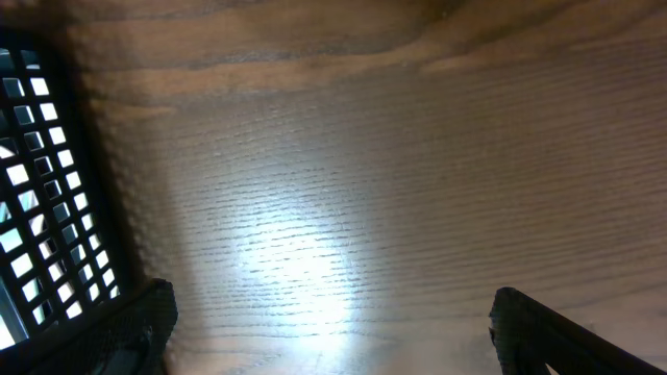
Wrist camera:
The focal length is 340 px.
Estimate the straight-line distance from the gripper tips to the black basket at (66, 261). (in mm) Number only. 158
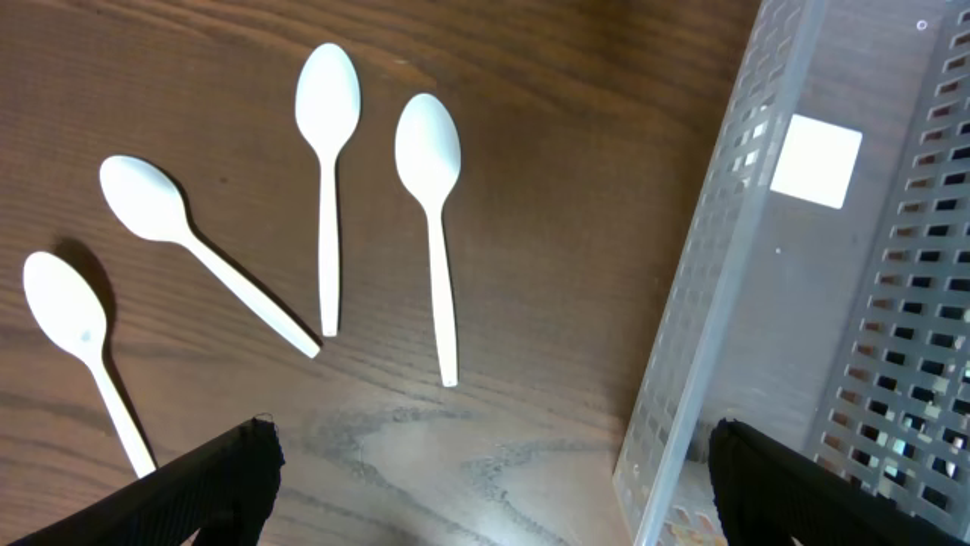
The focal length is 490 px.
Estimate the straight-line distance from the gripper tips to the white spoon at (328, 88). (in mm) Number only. 249
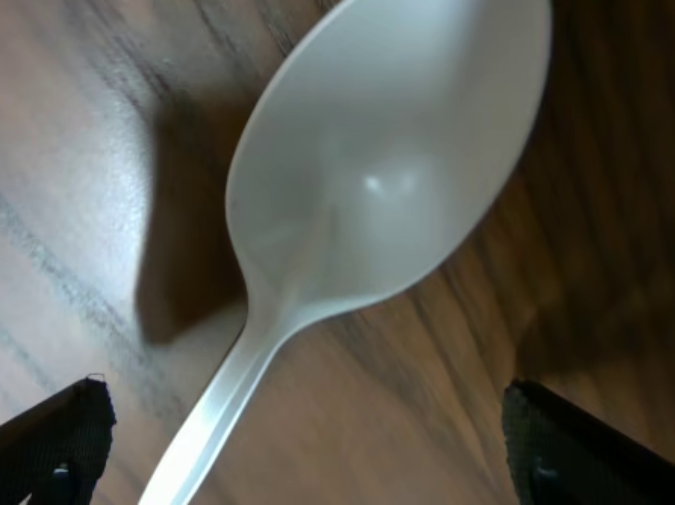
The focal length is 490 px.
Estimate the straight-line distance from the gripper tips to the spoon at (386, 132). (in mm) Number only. 55
